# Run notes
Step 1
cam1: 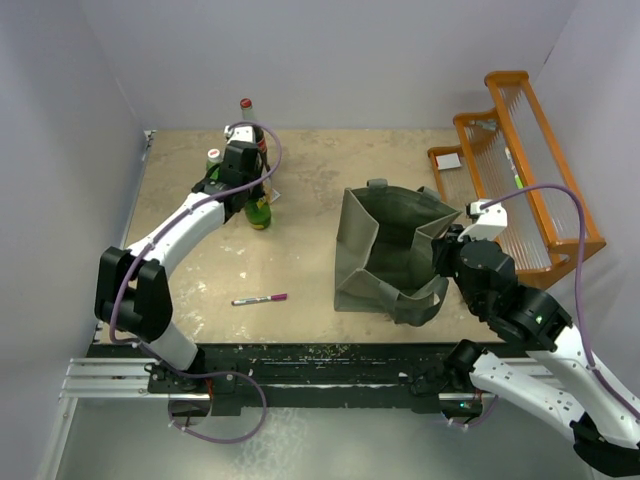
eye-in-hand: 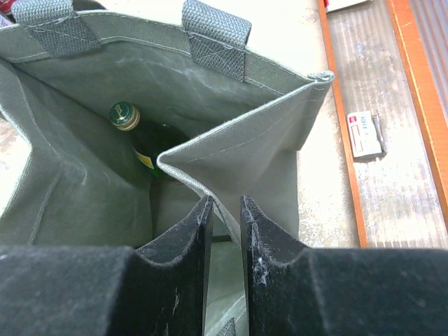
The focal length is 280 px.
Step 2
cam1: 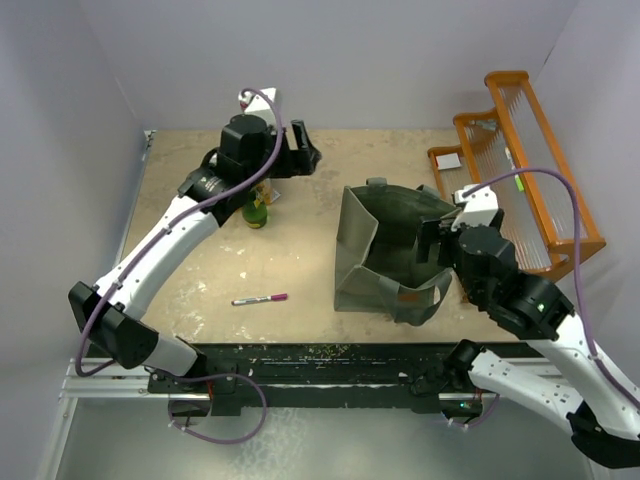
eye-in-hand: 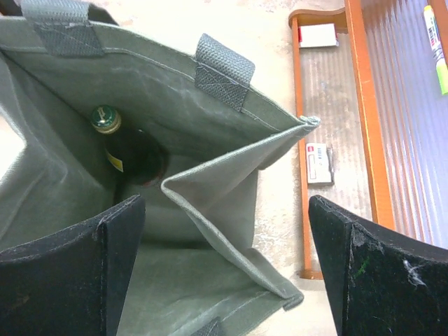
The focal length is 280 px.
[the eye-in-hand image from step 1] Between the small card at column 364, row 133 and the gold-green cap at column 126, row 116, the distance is 13 inches.
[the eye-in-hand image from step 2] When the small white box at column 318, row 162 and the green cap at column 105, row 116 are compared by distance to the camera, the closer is the green cap.
